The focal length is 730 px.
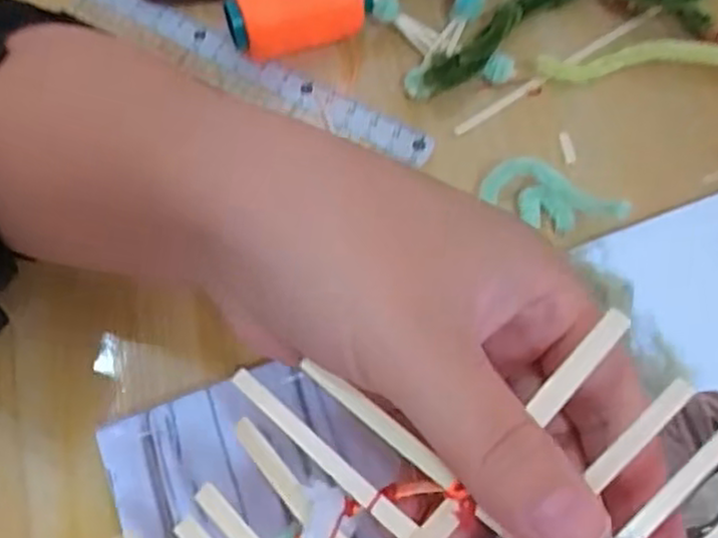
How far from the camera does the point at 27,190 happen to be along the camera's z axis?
187mm

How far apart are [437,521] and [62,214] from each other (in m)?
0.12

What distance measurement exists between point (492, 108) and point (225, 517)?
0.19m

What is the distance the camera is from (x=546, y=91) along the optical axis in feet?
0.96

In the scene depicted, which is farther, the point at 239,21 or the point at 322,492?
the point at 239,21

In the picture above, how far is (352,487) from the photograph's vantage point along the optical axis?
6.65 inches

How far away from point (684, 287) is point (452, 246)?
0.13m

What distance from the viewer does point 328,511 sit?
16.8 cm

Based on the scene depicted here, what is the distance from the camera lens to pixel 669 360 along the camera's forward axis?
245 mm

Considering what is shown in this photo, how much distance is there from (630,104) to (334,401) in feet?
0.61

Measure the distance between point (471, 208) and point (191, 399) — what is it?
0.375 ft

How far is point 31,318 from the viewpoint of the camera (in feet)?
0.79

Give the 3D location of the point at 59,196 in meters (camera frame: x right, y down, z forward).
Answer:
(-0.075, -0.018, 0.183)

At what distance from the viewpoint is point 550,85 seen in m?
0.29

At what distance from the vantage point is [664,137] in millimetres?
285

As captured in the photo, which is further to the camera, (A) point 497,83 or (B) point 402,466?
(A) point 497,83

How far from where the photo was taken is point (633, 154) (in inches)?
11.19

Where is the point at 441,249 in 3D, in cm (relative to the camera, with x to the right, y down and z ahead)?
(1.9, -0.4, 16.6)

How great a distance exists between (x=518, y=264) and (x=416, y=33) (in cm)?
15.8

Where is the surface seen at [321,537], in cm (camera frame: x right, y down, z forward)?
(-0.9, 6.2, 16.7)

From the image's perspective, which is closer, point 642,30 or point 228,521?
point 228,521
